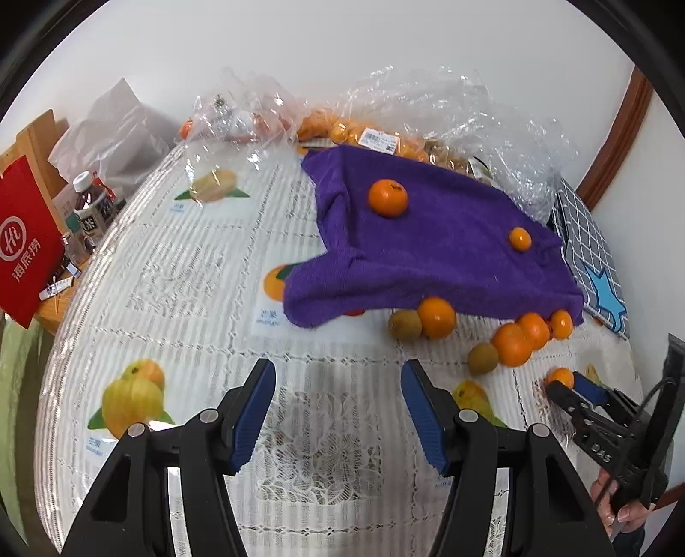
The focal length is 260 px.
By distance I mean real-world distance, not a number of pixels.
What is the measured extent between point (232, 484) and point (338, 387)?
0.096 meters

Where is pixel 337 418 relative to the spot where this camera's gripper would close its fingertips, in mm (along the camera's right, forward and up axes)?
(0, 25, -43)

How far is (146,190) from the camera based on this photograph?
0.801 feet

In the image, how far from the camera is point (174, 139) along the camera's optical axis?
16.37 inches

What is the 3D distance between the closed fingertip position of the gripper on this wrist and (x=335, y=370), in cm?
4.7

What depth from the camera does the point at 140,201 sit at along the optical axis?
0.760 feet

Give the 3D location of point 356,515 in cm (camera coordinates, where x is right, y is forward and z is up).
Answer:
(1.1, 12.0, -13.5)

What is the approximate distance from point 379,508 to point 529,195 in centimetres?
46.1

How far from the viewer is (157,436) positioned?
61mm

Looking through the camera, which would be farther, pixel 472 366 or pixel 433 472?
pixel 472 366

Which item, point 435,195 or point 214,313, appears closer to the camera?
point 214,313

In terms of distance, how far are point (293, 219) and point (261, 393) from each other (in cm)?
19.5

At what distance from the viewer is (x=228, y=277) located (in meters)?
0.200

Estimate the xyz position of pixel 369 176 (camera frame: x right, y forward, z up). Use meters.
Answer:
(0.039, 0.306, 0.150)

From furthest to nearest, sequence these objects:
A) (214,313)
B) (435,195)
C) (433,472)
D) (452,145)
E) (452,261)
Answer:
(452,145) → (435,195) → (452,261) → (214,313) → (433,472)

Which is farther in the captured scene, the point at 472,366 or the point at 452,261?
the point at 452,261

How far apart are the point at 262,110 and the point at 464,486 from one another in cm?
39.5

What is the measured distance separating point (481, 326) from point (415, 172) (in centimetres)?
22.2

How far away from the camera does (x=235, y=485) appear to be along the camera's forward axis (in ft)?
0.390

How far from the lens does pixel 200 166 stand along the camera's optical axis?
0.239 meters

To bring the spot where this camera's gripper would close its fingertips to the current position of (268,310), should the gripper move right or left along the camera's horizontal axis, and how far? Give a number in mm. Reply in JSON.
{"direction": "left", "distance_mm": 51}

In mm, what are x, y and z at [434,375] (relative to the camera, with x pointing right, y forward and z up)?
(74, 186, -61)

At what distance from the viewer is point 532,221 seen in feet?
1.061

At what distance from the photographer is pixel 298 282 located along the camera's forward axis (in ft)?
0.584

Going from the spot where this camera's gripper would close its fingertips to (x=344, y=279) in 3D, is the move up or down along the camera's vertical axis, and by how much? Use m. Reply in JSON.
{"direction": "up", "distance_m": 0.047}

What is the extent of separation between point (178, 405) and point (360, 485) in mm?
126

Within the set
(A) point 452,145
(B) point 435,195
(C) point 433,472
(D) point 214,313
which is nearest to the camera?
(C) point 433,472
